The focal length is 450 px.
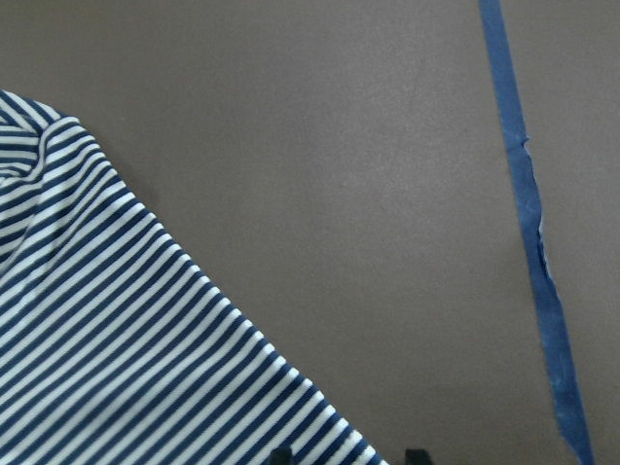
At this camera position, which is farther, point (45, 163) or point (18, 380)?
point (45, 163)

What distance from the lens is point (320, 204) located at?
0.621ft

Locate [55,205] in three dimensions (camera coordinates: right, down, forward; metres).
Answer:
(-0.106, -0.011, 0.189)

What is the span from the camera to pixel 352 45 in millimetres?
213

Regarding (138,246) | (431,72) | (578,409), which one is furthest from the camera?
(431,72)

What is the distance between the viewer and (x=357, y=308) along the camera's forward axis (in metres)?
0.176

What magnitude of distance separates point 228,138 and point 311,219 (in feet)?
0.177

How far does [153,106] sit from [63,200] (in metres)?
0.058

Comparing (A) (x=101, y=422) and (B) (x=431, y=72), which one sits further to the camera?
(B) (x=431, y=72)

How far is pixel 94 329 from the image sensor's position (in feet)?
0.582

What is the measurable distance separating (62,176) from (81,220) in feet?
0.073

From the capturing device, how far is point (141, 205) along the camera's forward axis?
190mm

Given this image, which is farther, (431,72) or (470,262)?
(431,72)

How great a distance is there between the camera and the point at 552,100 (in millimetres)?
199

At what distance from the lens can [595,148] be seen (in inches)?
7.52

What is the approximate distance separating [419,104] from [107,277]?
6.00 inches

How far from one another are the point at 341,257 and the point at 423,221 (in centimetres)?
3.7

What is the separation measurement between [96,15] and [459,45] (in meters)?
0.180

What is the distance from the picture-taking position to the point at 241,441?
0.160 m

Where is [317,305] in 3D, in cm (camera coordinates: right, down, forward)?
(0.3, 2.9, 17.7)

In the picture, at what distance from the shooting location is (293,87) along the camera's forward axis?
20.7 cm

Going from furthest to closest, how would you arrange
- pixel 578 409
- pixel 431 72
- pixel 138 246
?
pixel 431 72
pixel 138 246
pixel 578 409

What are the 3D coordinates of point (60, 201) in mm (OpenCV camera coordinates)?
(-105, -13, 189)
